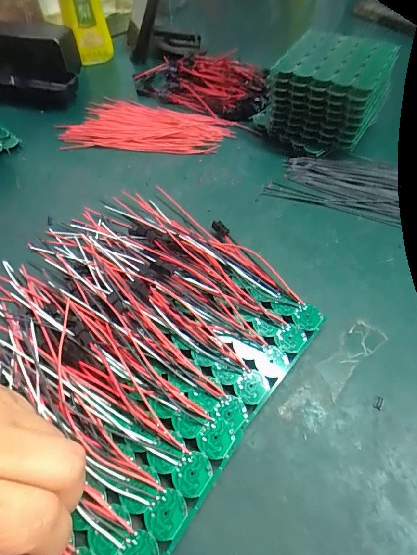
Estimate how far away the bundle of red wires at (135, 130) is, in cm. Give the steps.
Endpoints: (56, 127), (234, 137)
Actual size ≈ 20.8 cm
Apparent size = √((234 - 56)² + (137 - 127)²) = 178 px
Focal length ≈ 340 px
Distance from the camera = focal length · actual size / apparent size = 340 · 20.8 / 178 = 39.7 cm
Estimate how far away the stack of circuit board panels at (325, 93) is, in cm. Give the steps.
Endpoints: (346, 35), (304, 155)
Actual size ≈ 13.0 cm
Apparent size = √((346 - 304)² + (155 - 35)²) = 127 px
Distance from the camera = focal length · actual size / apparent size = 340 · 13.0 / 127 = 34.8 cm
